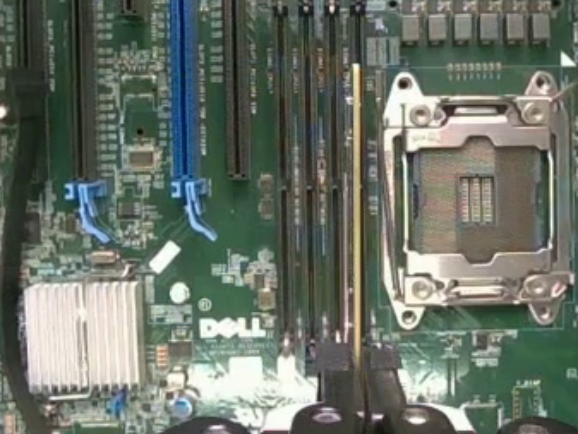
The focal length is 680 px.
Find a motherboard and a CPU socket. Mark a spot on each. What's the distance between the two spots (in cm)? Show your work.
Motherboard: at (316, 138), depth ≈ 27.1 cm
CPU socket: at (472, 167), depth ≈ 27.2 cm
Offset in the image plane ≈ 6.4 cm
Depth offset = 27.2 - 27.1 = 0.1 cm
Distance = √(offset in the image plane² + depth offset²) = √(6.4² + 0.1²) = 6.4 cm
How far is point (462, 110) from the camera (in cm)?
27.1
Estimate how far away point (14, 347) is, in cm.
26.9
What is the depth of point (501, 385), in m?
0.28
